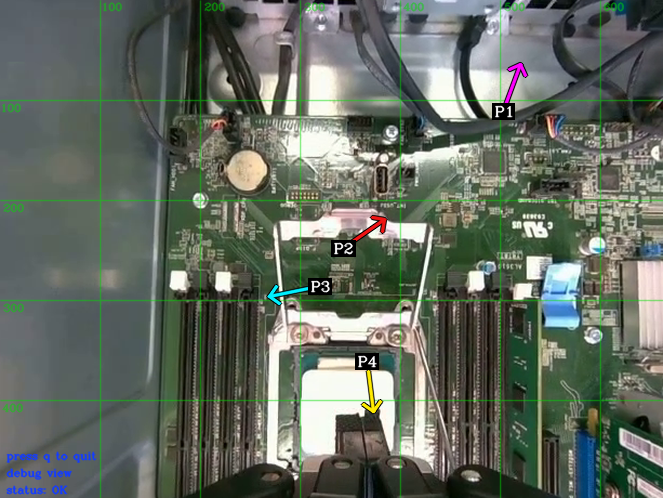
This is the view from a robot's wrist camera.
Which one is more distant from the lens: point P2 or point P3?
Of point P2 and point P3, the one with the larger depth is point P3.

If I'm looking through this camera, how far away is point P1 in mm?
Relative to the camera, point P1 sits at a depth of 233 millimeters.

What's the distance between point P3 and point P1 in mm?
The segment joining point P3 and point P1 has a length of 183 millimeters.

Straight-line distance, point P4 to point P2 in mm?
Point P4 and point P2 are 70 millimeters apart.

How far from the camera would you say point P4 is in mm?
Seen from the camera, point P4 lies at a depth of 152 millimeters.

